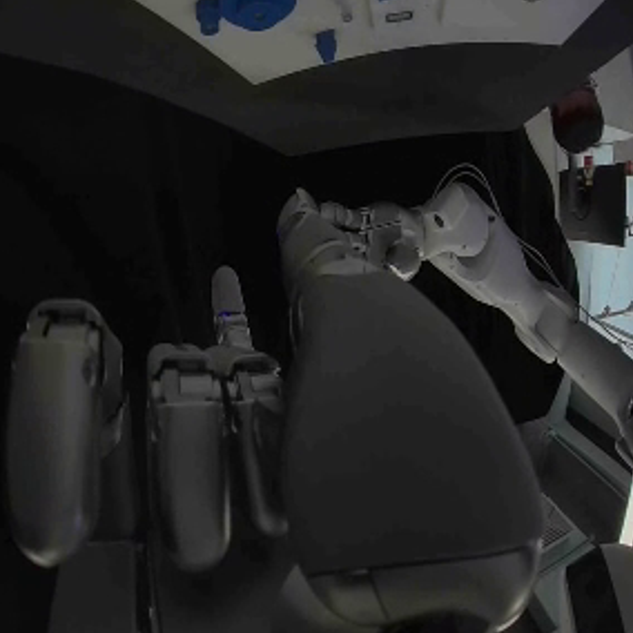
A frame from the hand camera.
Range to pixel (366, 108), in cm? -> 48.1 cm
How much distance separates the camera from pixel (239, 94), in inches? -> 14.6 in
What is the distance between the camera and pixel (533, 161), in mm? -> 1161 mm
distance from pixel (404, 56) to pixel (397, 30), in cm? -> 7.6 cm
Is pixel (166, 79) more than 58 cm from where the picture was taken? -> no
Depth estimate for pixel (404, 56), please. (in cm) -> 30.9 cm
